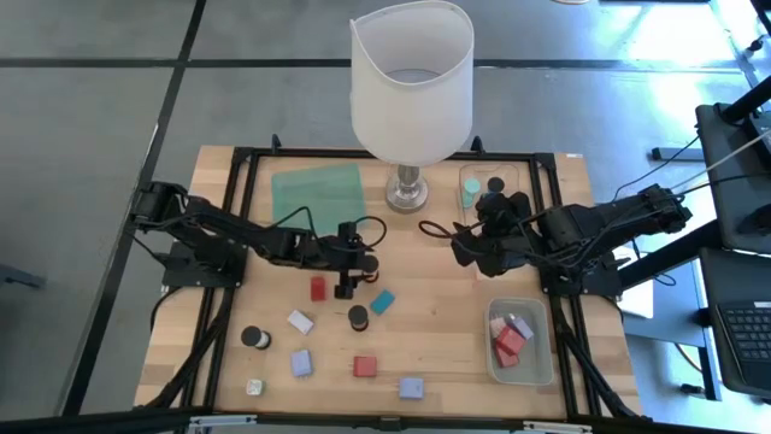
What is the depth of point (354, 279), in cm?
90.3
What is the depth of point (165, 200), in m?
0.699
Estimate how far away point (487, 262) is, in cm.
62.8
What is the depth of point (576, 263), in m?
0.884
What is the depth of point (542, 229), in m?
0.616
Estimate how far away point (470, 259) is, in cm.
73.1
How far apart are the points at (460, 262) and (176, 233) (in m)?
0.568
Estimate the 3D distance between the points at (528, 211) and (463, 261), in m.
0.170
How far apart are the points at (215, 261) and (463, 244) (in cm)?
57.4
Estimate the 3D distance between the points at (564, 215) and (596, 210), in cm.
6.4
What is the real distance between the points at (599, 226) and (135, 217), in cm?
78.6
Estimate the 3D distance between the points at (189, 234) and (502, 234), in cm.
62.9
